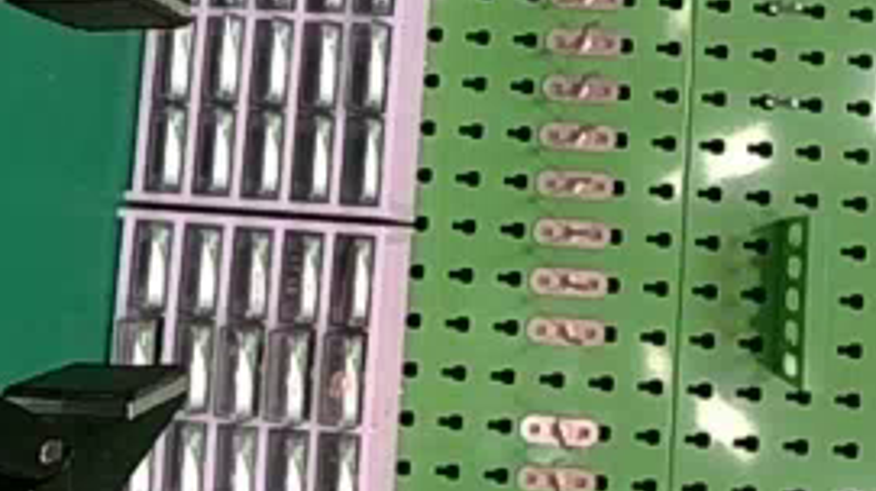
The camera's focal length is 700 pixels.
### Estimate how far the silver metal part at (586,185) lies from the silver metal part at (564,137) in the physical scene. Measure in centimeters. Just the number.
5.4

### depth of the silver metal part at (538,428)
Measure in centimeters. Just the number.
69.0

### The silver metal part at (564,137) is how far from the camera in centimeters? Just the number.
71.0

